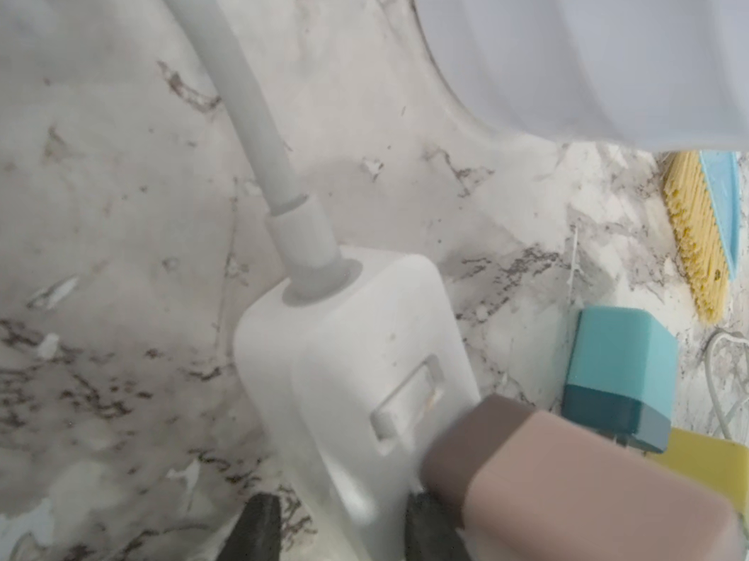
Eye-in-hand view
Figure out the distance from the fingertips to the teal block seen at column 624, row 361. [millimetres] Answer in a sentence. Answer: Measured from the fingertips, the teal block seen at column 624, row 361 is 136 millimetres away.
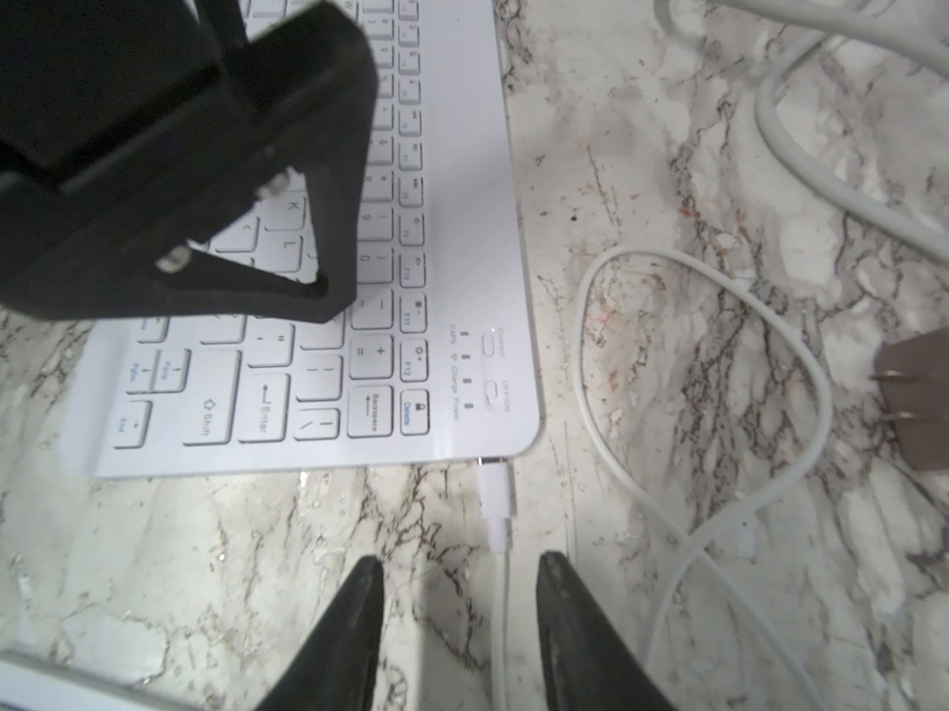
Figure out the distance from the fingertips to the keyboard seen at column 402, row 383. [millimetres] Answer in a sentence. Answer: Measured from the fingertips, the keyboard seen at column 402, row 383 is 60 millimetres away.
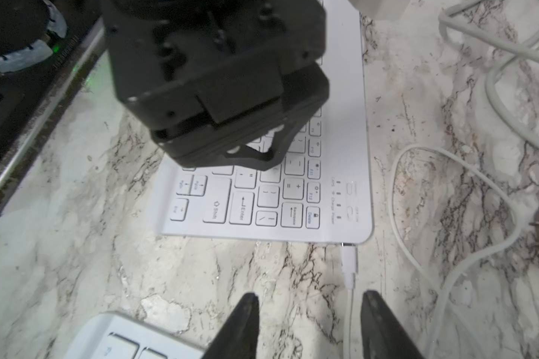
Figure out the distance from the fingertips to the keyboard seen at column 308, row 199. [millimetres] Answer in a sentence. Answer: Measured from the fingertips, the keyboard seen at column 308, row 199 is 88 millimetres away.
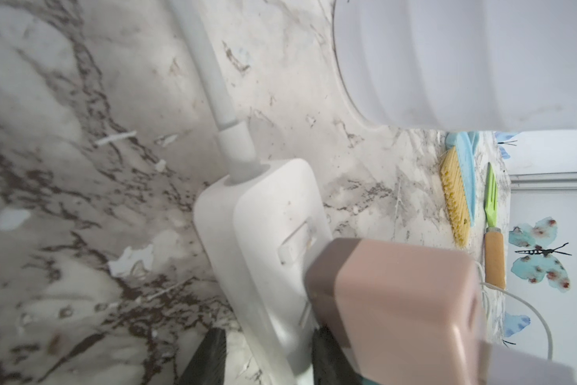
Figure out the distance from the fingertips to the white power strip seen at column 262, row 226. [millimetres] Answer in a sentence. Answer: Measured from the fingertips, the white power strip seen at column 262, row 226 is 45 millimetres away.
